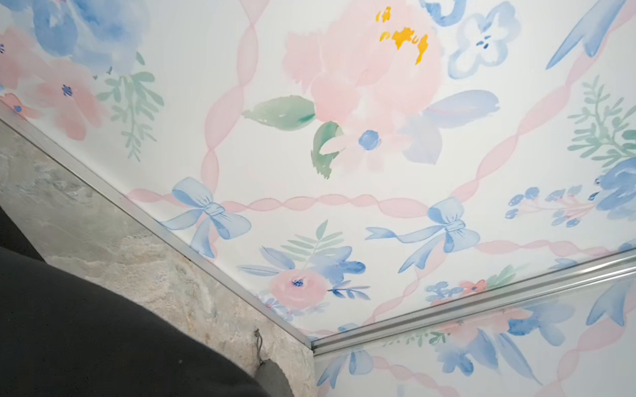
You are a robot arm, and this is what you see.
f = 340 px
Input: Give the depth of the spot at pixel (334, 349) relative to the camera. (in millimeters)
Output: 835 mm
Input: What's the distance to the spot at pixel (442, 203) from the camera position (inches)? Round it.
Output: 23 in
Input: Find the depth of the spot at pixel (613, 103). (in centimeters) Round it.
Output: 50 cm
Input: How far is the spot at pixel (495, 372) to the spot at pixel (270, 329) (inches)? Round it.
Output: 17 in
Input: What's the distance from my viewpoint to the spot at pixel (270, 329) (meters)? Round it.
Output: 0.68 m
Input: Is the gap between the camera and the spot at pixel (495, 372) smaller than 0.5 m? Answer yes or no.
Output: no
